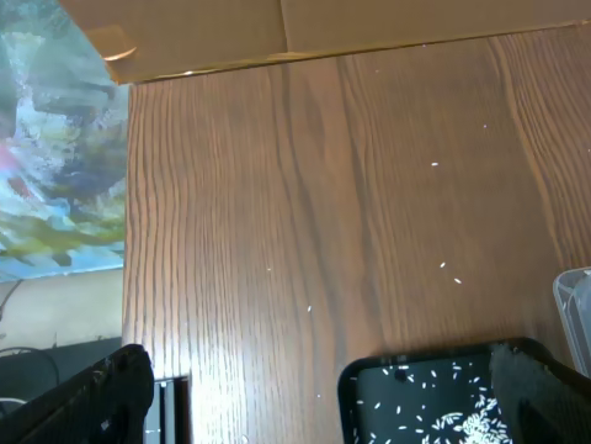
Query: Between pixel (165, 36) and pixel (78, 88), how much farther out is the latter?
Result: 7.7 centimeters
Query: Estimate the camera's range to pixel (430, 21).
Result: 45.7 centimeters
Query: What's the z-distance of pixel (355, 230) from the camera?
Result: 41.5 centimeters
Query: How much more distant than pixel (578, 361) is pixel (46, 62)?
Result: 12.5 centimeters
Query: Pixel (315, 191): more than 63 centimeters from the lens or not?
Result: nope
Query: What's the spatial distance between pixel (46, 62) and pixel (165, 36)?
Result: 15.2 centimeters
